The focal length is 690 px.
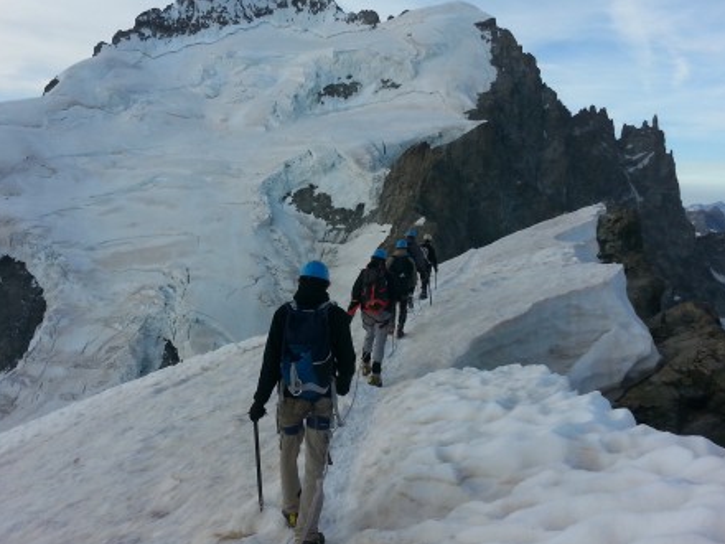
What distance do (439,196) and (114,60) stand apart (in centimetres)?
4694

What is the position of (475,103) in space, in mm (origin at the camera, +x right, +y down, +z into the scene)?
(10754, -16129, 66306)

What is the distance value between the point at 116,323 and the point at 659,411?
122ft

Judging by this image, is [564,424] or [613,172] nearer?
[564,424]

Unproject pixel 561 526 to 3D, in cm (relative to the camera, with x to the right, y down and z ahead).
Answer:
(152, 195, 540)

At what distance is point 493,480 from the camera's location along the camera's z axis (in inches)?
260

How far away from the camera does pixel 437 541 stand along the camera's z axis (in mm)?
5808

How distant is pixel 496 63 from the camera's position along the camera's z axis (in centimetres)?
7333

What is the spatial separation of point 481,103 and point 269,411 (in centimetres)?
5919

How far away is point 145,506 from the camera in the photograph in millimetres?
8547

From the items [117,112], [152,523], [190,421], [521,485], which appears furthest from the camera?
[117,112]

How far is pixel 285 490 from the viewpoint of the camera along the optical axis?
21.7 ft

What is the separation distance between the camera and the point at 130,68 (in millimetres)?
76744

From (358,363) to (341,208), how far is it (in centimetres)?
4218

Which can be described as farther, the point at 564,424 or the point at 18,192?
the point at 18,192

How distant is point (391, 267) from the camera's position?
45.9ft

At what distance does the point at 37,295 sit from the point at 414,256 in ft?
129

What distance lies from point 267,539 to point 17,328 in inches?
1862

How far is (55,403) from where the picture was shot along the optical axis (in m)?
42.6

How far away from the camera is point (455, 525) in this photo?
235 inches

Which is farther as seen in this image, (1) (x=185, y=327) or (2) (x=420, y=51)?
(2) (x=420, y=51)

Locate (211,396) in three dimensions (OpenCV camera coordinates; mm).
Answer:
(-2958, 2440, 13464)

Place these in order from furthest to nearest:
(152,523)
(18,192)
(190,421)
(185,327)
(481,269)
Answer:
(18,192)
(185,327)
(481,269)
(190,421)
(152,523)
